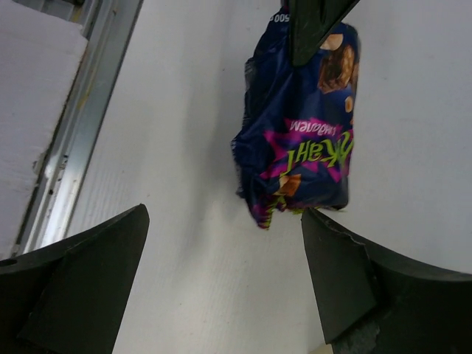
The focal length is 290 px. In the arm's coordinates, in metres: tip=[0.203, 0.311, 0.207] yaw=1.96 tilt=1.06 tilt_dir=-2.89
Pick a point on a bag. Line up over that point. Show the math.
Bag: pixel (292, 145)
Going straight down, the gripper lands at: (190, 220)
Gap right in the image ≈ 0.074 m
Gap up in the image ≈ 0.062 m
Image right, in the arm's axes = (cos(yaw), sin(yaw)) = (cos(1.96), sin(1.96)) = (-0.379, 0.925)
Image up, in the arm's axes = (-sin(yaw), cos(yaw)) = (-0.925, -0.379)
Move = gap right · image right + gap up · image up = 0.074 · (-0.379, 0.925) + 0.062 · (-0.925, -0.379) = (-0.085, 0.045) m
New position = tip + move = (0.203, 0.311) + (-0.085, 0.045) = (0.118, 0.356) m
Length of the move = √((-0.085)² + 0.045²) = 0.096 m
Already lined up (within 0.02 m)? 0.096 ≥ 0.02, so no
